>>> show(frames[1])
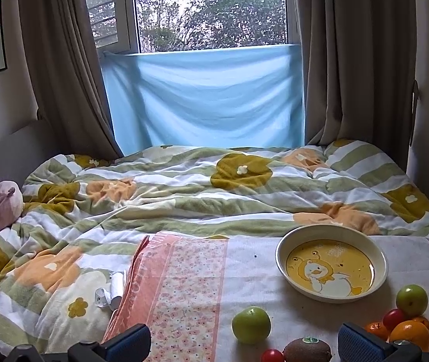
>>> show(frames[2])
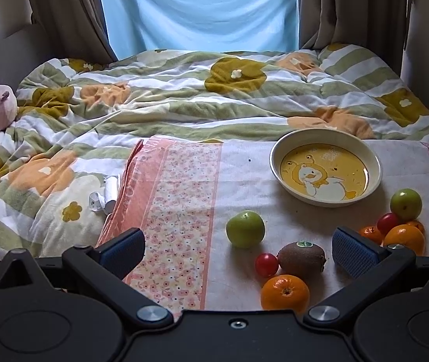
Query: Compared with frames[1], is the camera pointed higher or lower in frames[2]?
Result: lower
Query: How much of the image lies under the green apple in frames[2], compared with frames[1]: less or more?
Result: more
